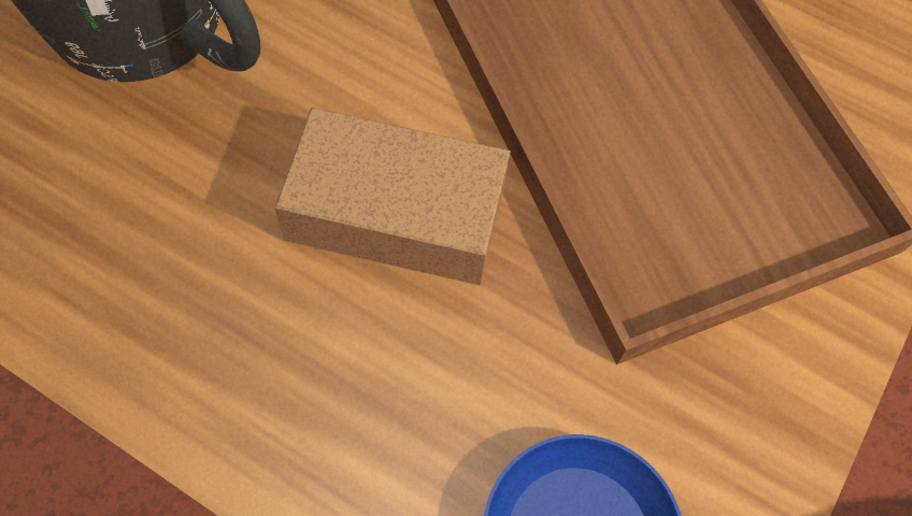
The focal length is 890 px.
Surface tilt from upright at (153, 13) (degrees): 5 degrees
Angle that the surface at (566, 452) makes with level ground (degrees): 53 degrees
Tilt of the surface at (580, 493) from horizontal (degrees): 0 degrees
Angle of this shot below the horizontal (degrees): 65 degrees
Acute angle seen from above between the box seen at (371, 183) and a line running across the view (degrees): 13 degrees
